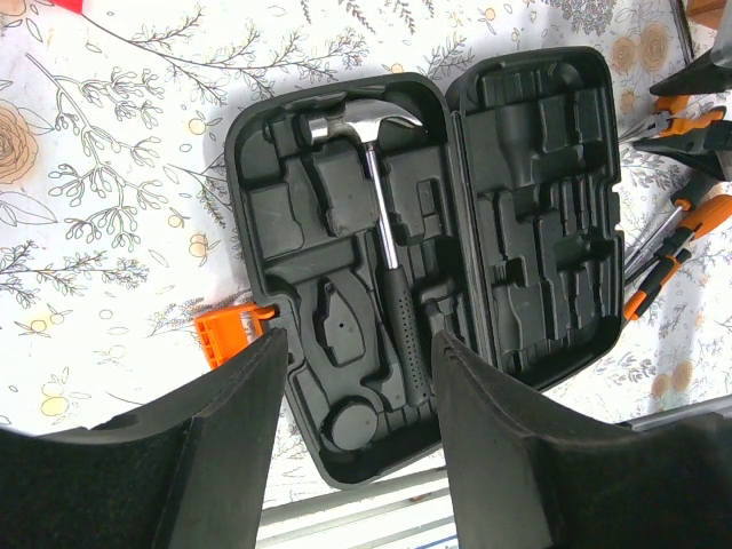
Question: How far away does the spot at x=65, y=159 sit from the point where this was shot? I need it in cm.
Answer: approx. 22.4cm

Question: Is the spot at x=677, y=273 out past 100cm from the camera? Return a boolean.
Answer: false

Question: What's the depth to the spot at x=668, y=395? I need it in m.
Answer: approx. 0.504m

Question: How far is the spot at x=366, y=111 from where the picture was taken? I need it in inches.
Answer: approx. 10.3in

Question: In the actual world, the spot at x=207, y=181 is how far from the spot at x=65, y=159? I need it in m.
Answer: approx. 0.069m

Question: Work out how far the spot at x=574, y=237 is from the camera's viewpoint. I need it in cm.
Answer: approx. 37.5cm

